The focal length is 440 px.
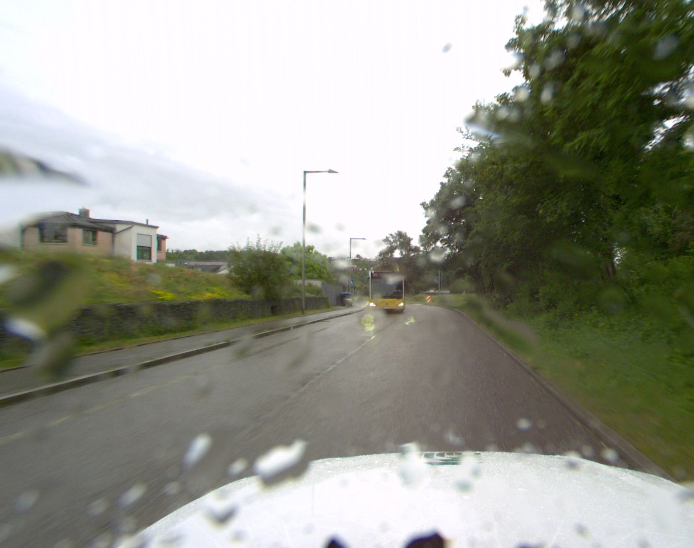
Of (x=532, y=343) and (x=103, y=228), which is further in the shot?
(x=103, y=228)

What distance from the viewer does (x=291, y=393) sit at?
22.1 ft

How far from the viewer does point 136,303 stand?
13.9 metres

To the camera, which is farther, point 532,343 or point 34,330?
point 34,330

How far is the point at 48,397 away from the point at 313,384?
3790 millimetres

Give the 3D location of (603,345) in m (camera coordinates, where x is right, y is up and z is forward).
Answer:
(4.31, -1.18, 6.62)

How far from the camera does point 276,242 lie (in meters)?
23.7

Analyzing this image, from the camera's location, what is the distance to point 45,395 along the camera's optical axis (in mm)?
7599

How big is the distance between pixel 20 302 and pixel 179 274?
28.2 ft

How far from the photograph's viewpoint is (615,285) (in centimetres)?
1255

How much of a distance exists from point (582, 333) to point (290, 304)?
795 inches

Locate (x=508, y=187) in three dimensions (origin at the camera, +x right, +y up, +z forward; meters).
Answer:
(6.45, 3.40, 16.52)

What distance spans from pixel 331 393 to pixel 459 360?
133 inches

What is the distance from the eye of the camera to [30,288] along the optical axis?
37.1 ft

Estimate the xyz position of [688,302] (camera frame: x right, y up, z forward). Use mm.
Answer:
(7692, -633, 8529)

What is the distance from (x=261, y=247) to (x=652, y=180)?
61.2ft

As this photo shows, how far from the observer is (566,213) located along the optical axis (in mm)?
10473

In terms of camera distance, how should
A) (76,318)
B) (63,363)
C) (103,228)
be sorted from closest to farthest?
(63,363), (76,318), (103,228)

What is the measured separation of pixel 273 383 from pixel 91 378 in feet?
10.7

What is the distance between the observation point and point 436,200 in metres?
34.7

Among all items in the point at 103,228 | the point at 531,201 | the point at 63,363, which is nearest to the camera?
the point at 63,363

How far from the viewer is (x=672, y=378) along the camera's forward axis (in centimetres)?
532

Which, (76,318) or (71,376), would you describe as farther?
(76,318)
